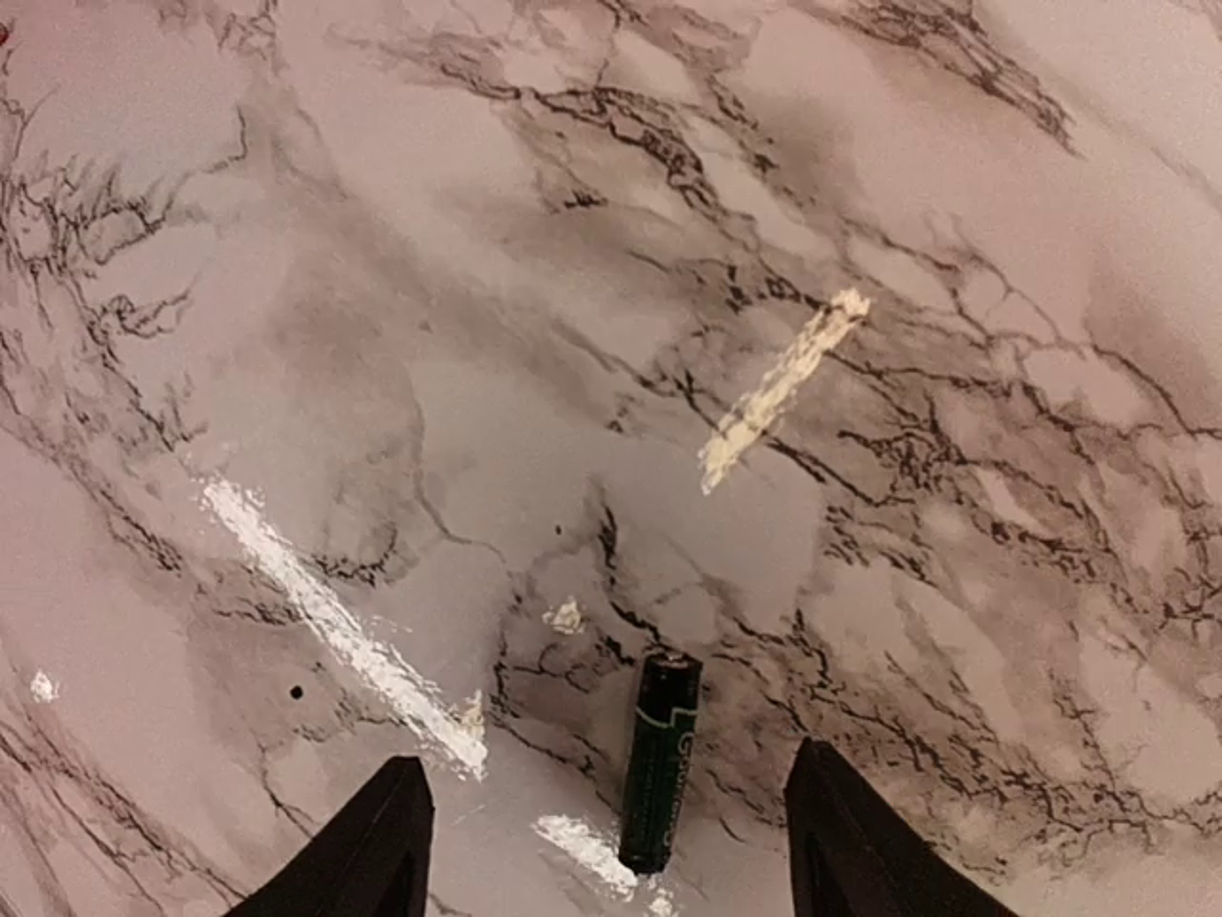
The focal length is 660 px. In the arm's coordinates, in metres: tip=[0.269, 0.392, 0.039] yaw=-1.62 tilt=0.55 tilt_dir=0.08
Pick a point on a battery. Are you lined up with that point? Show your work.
Battery: pixel (663, 730)
Spot straight below the gripper: (617, 737)
Gap right in the image ≈ 0.009 m
Gap up in the image ≈ 0.004 m
Image right, in the arm's axes = (cos(yaw), sin(yaw)) = (cos(-1.62), sin(-1.62)) = (-0.049, -0.999)
Image up, in the arm's axes = (-sin(yaw), cos(yaw)) = (0.999, -0.049)
Move = gap right × image right + gap up × image up = 0.009 × (-0.049, -0.999) + 0.004 × (0.999, -0.049) = (0.004, -0.009) m
New position = tip + move = (0.269, 0.392) + (0.004, -0.009) = (0.273, 0.383) m
Length of the move = √(0.004² + (-0.009)²) = 0.010 m
Lined up (within 0.02 m)? 0.010 < 0.02, so yes
